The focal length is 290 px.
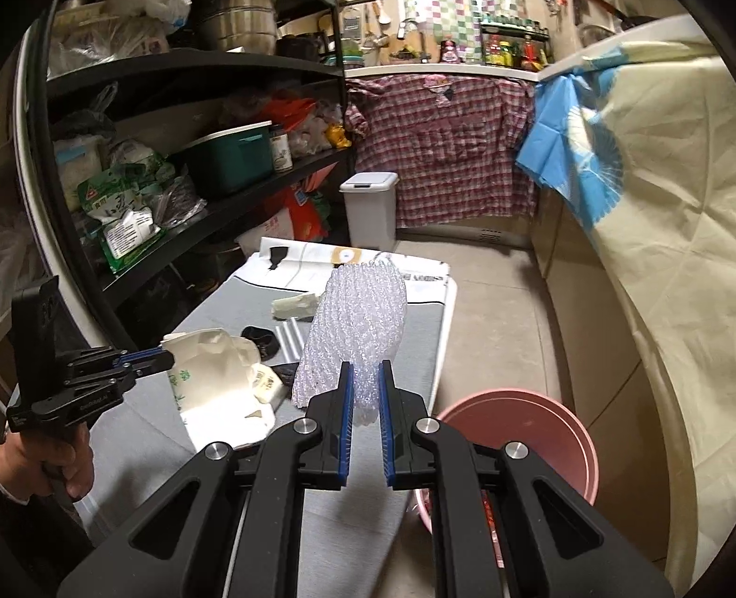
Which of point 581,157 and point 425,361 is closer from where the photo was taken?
point 425,361

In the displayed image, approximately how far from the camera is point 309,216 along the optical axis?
3.385 ft

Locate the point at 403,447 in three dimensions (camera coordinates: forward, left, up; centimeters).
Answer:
(7.2, -1.0, -4.1)

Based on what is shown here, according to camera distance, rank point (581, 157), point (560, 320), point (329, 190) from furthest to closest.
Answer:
point (329, 190) > point (560, 320) > point (581, 157)

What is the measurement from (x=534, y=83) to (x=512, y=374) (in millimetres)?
1070

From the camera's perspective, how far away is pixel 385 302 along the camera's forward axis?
164 millimetres

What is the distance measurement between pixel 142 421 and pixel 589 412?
770 mm

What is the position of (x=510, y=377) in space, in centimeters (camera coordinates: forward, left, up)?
(69.5, -38.8, -21.1)

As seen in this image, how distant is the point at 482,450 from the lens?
72 millimetres

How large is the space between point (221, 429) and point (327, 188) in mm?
1176

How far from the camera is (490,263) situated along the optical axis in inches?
45.76

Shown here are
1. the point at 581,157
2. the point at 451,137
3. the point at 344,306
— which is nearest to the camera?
the point at 344,306

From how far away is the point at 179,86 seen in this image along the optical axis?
48.0cm

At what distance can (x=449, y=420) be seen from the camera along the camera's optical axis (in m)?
0.350

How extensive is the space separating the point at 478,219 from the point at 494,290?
1.336 ft

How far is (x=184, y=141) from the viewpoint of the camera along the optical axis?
74.1 cm

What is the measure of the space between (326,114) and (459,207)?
710 mm

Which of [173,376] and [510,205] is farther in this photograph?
[510,205]

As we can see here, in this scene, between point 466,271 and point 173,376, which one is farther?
point 466,271

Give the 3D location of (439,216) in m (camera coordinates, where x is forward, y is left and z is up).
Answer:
(1.224, -0.320, 0.365)

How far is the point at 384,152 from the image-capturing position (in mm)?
1133

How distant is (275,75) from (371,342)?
3.356 feet

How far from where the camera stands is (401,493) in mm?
228
